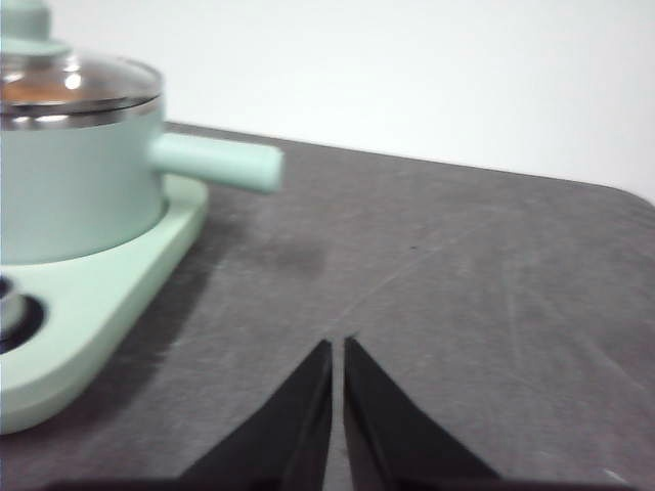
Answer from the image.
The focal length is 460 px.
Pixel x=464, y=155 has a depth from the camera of 72cm.
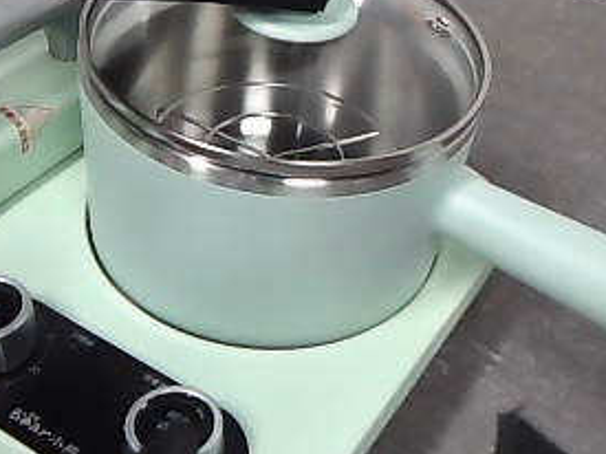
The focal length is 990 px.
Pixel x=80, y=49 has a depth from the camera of 37cm.
